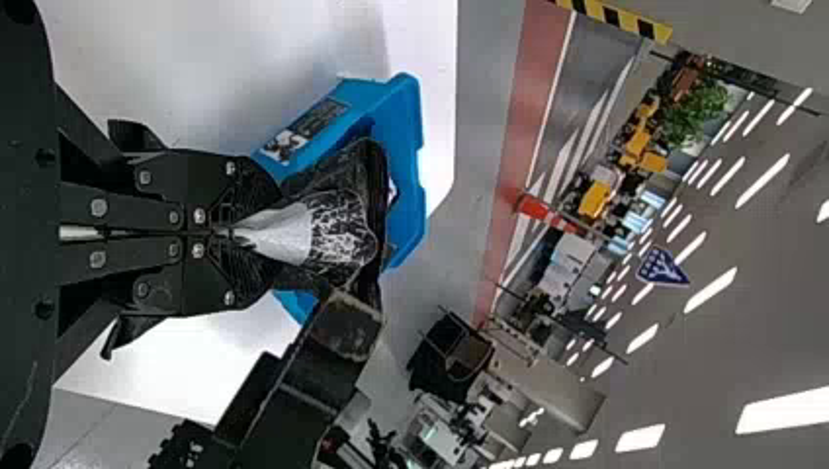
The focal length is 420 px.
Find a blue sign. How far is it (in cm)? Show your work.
Location: (663, 266)
Edge pixels: (640, 266), (679, 266)
Size in pixels = 679 − 640 = 39 px
True size ≈ 38.9 cm
Distance from the camera = focal length × true size / size in pixels = 420 × 38.9 / 39 = 418.9 cm
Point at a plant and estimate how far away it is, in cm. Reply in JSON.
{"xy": [695, 112], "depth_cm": 922.7}
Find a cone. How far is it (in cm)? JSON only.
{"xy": [532, 206], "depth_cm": 500.3}
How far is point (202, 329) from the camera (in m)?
0.47
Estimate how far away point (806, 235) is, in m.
4.17
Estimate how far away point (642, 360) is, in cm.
628.3
